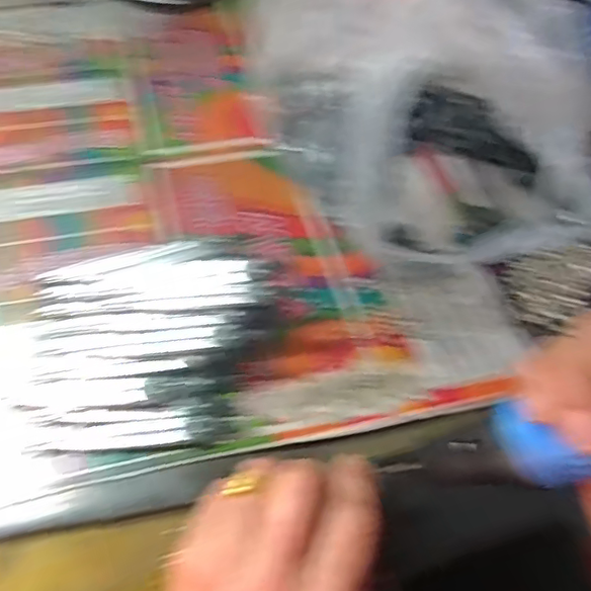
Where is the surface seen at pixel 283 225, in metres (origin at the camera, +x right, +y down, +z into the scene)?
(-0.009, -0.051, 0.412)

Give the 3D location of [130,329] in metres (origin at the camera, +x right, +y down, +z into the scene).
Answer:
(-0.098, 0.020, 0.334)

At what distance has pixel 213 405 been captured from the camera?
325 mm

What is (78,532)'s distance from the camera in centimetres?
28.6

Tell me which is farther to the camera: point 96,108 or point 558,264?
point 96,108

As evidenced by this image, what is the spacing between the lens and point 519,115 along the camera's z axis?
449 millimetres

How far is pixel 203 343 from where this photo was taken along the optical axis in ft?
1.089

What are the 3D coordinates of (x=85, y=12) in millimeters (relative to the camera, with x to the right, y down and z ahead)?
(-197, -266, 506)

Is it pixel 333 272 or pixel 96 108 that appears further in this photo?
pixel 96 108

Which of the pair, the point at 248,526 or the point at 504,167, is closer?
the point at 248,526

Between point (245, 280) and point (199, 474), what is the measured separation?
0.111 meters

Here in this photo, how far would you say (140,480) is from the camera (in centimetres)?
30.3

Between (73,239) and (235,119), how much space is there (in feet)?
0.546

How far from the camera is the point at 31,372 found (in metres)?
0.319

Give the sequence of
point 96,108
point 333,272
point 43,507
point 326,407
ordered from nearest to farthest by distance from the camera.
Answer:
point 43,507
point 326,407
point 333,272
point 96,108

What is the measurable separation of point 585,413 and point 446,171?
294mm

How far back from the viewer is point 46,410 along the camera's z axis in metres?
0.310

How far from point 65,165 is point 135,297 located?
144mm

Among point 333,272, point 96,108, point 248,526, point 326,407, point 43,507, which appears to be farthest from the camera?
point 96,108

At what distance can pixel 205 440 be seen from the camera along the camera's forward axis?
1.039 feet

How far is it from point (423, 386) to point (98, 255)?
0.219 meters

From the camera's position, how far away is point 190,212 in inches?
16.01

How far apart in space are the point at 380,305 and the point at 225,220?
0.397ft
